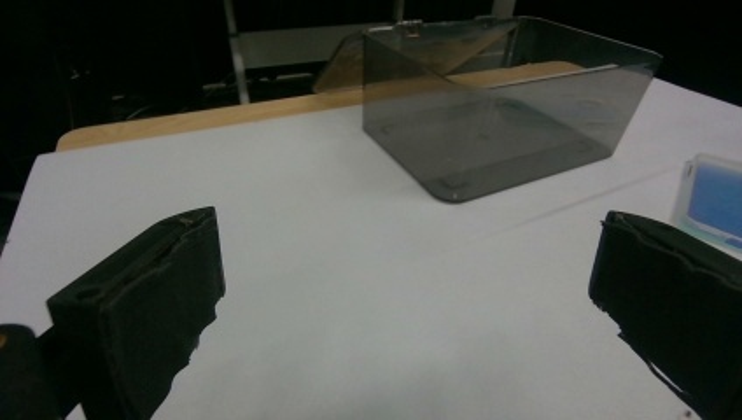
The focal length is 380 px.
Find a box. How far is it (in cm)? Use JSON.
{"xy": [503, 98], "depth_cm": 26.5}
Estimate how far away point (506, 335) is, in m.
0.22
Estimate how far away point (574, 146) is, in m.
0.34
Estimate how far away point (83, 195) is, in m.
0.30
